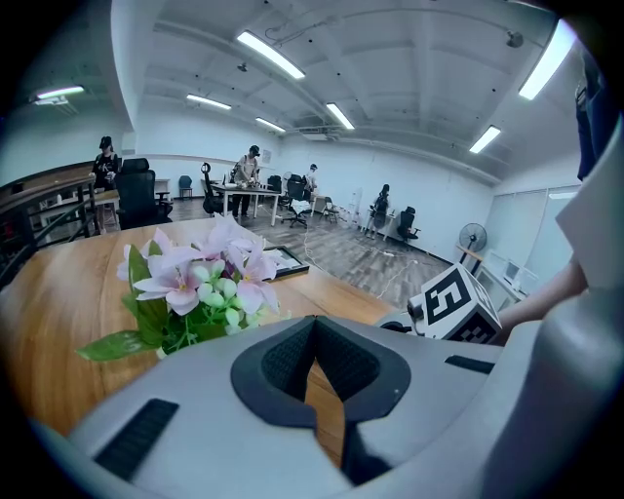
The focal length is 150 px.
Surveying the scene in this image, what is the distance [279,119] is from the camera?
4.424m

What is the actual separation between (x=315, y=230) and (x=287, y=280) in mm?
3317

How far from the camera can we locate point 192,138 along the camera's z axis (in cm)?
321.6

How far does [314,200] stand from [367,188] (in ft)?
5.979

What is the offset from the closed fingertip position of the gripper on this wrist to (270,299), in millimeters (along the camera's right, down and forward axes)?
(-45, -5, 15)

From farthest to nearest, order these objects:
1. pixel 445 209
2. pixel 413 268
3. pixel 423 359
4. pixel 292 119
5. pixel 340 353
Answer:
pixel 292 119 → pixel 445 209 → pixel 413 268 → pixel 340 353 → pixel 423 359

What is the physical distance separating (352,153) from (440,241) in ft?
13.351

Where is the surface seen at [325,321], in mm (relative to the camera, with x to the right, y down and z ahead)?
(9, 52, 95)

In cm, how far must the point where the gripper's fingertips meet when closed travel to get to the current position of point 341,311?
22.7

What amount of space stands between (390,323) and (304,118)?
20.873ft

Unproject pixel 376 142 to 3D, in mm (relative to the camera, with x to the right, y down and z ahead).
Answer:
(2029, -3253, 3840)

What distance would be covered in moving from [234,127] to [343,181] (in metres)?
4.436

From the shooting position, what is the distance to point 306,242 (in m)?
2.825

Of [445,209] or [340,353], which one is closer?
[340,353]

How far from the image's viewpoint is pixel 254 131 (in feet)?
15.246

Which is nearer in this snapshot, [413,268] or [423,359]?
[423,359]

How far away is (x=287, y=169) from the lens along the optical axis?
19.612ft

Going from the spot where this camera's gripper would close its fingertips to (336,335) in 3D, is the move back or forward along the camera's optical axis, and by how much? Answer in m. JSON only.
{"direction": "back", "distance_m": 0.031}

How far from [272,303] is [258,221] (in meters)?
3.514

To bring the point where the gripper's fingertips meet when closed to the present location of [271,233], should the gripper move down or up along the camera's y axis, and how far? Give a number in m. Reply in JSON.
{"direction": "up", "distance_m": 0.311}

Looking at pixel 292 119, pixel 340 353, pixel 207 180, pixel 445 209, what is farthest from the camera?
pixel 292 119

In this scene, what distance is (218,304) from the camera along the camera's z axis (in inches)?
3.15

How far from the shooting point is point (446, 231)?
3.481 m

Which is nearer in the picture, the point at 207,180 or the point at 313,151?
the point at 207,180

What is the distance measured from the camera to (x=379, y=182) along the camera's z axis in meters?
4.307

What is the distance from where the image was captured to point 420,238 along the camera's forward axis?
3.925m

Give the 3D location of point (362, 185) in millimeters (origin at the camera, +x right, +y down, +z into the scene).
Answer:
(1687, -2046, 4613)
